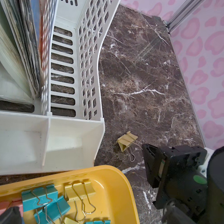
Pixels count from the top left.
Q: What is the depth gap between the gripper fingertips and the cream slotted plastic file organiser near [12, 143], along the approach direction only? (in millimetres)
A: 130 millimetres
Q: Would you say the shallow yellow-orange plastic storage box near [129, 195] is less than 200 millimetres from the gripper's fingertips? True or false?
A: true
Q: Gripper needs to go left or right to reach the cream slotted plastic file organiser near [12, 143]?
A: left
